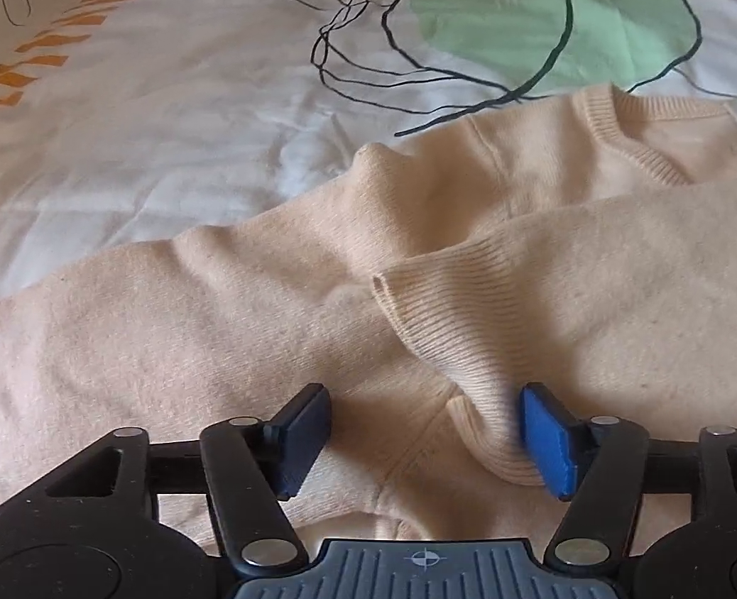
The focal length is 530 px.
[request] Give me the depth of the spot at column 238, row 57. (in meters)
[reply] 0.309 m.
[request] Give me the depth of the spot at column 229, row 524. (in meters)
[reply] 0.070 m.
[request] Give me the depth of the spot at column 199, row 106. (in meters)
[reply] 0.275 m.
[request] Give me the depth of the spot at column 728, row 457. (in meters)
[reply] 0.078 m.
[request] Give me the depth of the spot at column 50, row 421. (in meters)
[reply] 0.158 m.
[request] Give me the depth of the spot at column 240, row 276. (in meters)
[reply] 0.182 m.
